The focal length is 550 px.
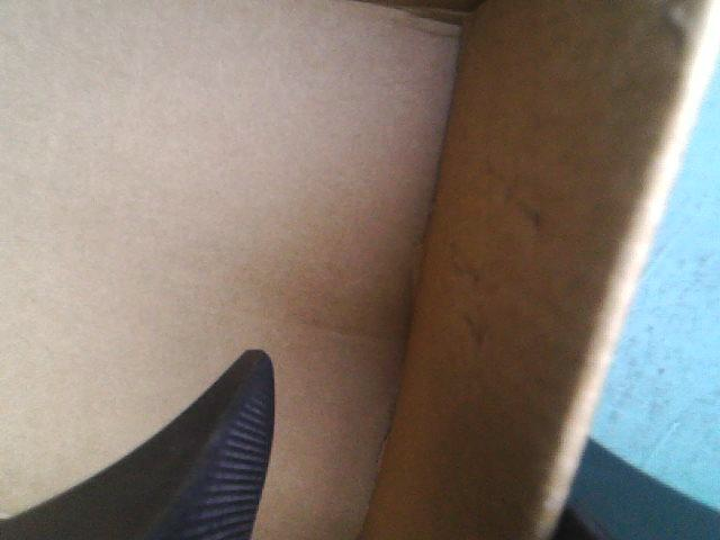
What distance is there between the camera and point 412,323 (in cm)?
17.2

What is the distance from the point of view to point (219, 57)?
0.16 meters

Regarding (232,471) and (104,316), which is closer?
(232,471)

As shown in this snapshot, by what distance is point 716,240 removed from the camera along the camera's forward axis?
16.6 cm

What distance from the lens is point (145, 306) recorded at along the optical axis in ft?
0.57

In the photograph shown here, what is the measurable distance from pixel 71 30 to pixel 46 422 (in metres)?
0.12

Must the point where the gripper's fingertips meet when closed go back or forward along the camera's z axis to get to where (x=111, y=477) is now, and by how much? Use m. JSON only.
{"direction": "back", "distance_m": 0.050}

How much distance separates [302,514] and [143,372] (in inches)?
2.72

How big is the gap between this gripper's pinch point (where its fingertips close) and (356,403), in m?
0.06

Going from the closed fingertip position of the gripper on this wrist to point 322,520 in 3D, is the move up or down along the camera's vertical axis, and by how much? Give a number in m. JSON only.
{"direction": "down", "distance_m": 0.059}

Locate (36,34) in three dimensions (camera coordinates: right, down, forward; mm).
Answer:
(-94, -61, 163)

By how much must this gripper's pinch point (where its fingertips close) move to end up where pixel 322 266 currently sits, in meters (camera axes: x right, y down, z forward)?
(-0.013, -0.025, 0.048)

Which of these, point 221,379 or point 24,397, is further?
point 24,397

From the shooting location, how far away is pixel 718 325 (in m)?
0.17

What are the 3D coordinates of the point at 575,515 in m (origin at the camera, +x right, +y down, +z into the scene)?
(0.025, 0.031, 0.064)

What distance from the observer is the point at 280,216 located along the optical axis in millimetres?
169

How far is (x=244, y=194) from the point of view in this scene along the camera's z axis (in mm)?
169

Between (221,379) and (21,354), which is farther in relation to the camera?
(21,354)

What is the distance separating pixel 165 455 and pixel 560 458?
5.3cm

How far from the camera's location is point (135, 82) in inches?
6.48

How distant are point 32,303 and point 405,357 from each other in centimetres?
11.7

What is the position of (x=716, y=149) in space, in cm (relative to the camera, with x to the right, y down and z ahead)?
(10.3, -2.7, 16.3)

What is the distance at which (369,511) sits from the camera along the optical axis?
0.18m

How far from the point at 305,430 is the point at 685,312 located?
123 millimetres

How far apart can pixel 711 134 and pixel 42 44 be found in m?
0.20
